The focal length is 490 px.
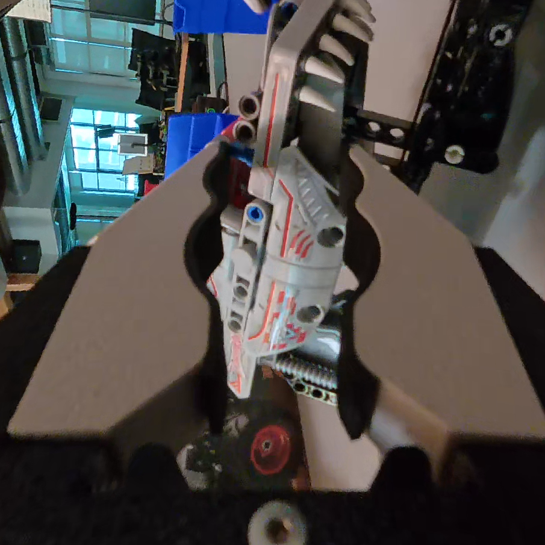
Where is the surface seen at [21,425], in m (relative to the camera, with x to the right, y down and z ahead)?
(-0.033, 0.019, 0.069)

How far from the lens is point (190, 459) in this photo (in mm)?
354

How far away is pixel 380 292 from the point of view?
0.280ft

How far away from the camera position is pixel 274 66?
12.1cm

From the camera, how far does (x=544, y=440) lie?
6.6cm

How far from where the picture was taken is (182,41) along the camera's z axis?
2.86 metres

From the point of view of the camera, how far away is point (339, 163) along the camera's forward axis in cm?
13.4

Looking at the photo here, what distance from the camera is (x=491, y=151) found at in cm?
13.4

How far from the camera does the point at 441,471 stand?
0.07m

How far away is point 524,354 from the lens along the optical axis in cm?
7.6

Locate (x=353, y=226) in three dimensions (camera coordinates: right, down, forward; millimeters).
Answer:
(18, -11, 103)

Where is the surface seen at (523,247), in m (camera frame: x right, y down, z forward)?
(0.081, -0.010, 0.155)
